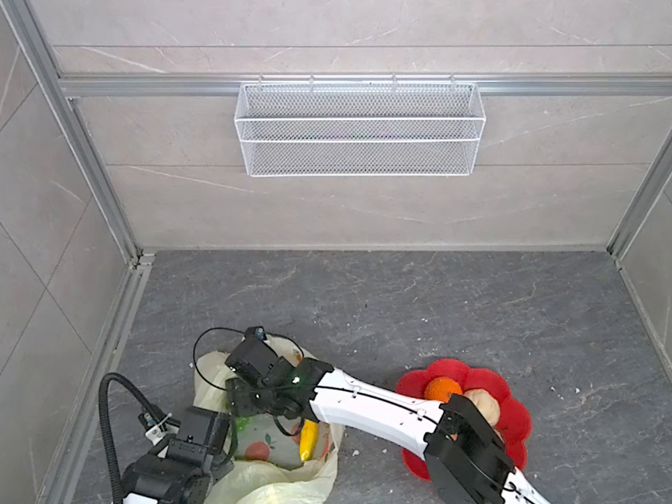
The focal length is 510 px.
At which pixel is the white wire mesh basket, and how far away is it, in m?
(279, 136), 0.952 m
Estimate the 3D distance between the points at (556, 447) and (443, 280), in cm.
43.2
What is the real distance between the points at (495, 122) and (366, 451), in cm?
68.1
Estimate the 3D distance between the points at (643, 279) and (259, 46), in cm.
98.2
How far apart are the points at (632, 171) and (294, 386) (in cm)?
88.6
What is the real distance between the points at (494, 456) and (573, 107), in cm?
71.0
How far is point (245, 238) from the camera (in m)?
1.239
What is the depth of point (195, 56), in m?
0.902
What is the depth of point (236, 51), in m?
0.895
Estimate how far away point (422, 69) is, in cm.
92.5
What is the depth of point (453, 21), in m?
0.854
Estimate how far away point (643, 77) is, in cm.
91.8
